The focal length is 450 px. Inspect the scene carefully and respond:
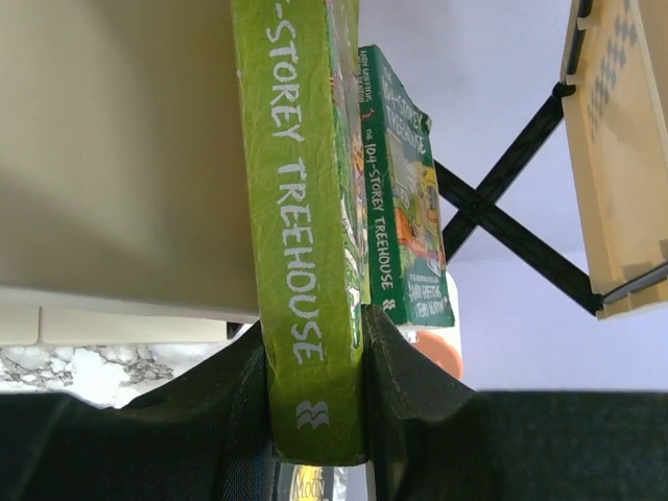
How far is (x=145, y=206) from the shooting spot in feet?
0.456

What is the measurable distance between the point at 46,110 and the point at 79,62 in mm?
20

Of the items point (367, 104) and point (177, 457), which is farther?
point (367, 104)

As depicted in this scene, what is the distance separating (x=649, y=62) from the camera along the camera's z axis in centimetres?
21.2

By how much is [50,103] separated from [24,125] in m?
0.010

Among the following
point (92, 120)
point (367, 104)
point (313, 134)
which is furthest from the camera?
point (367, 104)

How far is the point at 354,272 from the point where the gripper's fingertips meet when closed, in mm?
42

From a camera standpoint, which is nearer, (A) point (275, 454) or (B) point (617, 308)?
(A) point (275, 454)

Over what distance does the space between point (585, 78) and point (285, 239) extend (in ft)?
1.313

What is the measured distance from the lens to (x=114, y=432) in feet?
0.127

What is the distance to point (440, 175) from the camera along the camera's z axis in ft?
1.542

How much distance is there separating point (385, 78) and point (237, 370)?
290 mm

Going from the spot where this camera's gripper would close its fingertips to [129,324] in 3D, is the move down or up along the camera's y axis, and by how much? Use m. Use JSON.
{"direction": "down", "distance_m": 0.044}

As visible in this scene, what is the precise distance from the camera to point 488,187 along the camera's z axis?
0.465m

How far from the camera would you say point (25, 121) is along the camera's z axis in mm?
108

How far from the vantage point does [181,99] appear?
159 millimetres

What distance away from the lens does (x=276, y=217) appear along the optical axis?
0.102 m

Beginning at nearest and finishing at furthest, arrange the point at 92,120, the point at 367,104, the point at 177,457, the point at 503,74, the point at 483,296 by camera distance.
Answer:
the point at 177,457, the point at 92,120, the point at 367,104, the point at 503,74, the point at 483,296

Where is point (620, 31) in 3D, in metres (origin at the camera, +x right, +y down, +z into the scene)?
(0.188, -0.143, 0.290)

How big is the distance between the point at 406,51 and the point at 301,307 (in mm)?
484

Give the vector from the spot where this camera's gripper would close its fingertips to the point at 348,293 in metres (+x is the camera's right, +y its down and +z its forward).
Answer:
(0.007, -0.011, -0.047)

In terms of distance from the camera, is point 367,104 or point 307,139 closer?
point 307,139

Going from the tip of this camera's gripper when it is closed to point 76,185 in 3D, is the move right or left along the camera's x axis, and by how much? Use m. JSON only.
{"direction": "left", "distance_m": 0.063}

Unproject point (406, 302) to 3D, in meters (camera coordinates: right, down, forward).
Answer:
(0.046, 0.033, 0.286)

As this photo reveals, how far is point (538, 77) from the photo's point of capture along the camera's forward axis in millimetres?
547

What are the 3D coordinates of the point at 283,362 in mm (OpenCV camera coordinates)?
(-11, 25, 103)
